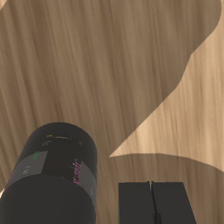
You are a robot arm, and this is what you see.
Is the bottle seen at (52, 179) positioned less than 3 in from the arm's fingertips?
Yes.
